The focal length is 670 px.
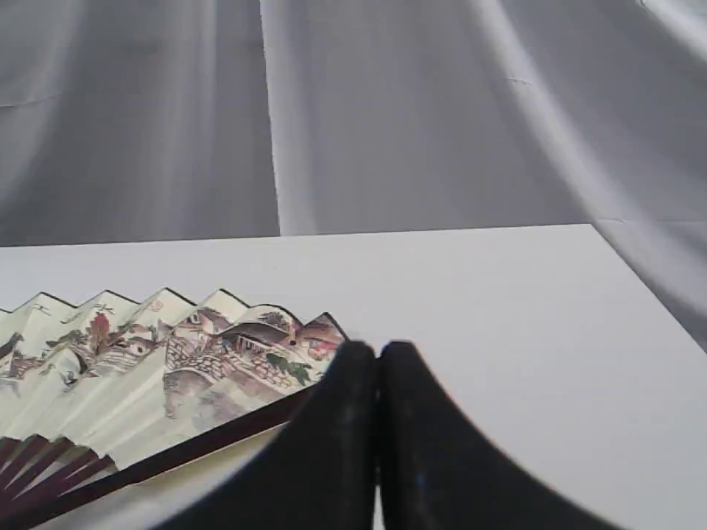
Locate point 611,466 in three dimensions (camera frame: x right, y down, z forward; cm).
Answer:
(15.5, 12.1, 40.7)

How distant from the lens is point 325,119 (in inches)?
52.93

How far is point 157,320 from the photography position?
21.98 inches

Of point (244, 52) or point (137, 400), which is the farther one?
point (244, 52)

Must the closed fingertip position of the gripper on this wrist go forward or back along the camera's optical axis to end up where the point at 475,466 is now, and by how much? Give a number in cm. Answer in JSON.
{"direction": "back", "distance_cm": 4.7}

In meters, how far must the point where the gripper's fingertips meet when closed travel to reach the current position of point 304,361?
0.39

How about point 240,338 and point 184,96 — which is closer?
point 240,338

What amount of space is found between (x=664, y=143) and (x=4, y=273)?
1324 mm

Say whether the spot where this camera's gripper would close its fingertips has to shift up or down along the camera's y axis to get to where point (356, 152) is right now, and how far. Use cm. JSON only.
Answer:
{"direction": "up", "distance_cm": 25.7}

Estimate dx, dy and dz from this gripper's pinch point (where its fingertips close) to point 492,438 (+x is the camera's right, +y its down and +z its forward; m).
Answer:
(0.085, 0.088, 0.311)

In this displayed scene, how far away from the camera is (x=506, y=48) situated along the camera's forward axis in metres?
1.33

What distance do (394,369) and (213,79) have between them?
130.0 centimetres

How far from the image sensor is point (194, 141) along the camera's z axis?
1352 millimetres

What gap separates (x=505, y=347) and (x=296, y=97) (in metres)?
0.93

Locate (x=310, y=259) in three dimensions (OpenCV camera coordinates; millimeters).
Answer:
(-44, -6, 678)

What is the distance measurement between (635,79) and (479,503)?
4.932 feet

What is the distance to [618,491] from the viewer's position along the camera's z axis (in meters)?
0.39

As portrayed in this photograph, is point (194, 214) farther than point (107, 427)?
Yes

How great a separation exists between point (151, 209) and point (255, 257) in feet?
2.58

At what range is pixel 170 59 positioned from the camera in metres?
1.29

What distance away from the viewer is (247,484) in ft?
0.23

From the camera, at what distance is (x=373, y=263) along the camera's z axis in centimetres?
66.5

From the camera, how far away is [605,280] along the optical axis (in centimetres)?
61.1

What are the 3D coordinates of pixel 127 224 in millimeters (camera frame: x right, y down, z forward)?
(-470, -86, 1410)

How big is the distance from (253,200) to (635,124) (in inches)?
33.26
